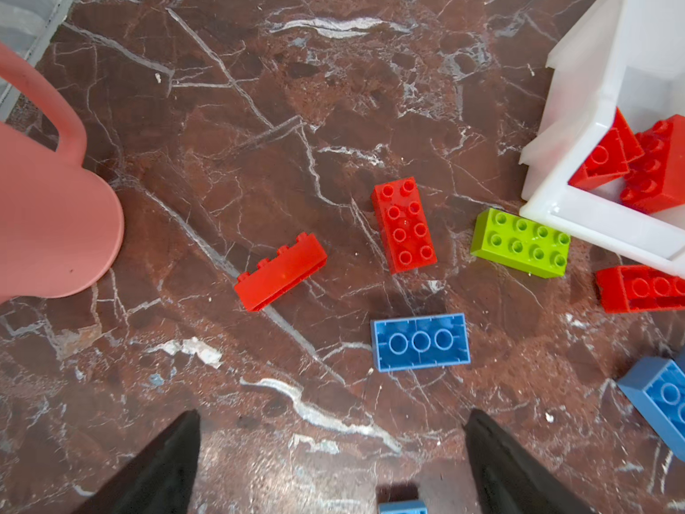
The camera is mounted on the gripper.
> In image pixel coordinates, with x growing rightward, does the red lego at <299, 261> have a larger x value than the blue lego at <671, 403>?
no
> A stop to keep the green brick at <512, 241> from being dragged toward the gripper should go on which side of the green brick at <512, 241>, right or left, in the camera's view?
left
